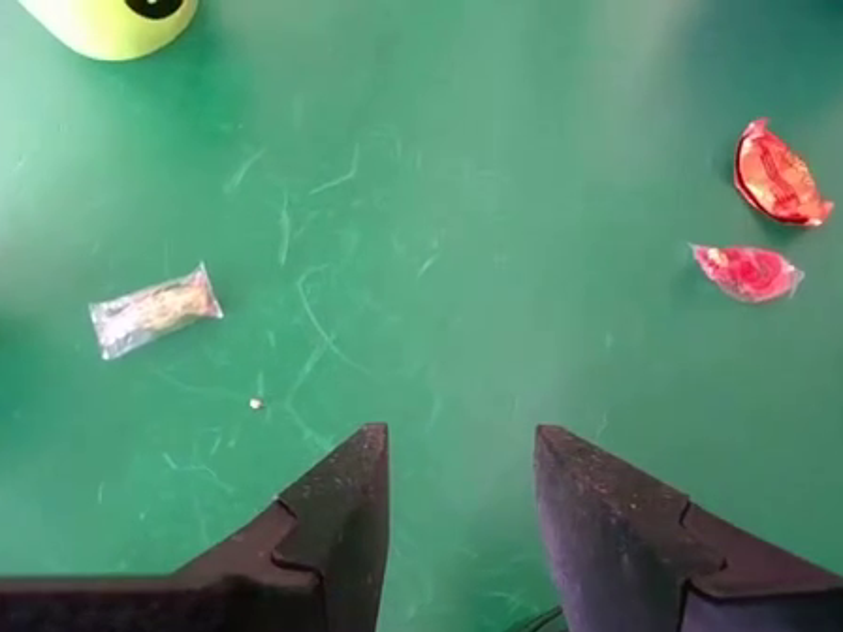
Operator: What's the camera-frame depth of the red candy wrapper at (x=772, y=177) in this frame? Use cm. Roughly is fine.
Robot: Looks like 38 cm.
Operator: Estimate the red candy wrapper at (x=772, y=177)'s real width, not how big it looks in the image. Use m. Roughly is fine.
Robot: 0.04 m wide.
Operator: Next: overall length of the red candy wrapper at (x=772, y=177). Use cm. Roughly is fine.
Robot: Approximately 7 cm.
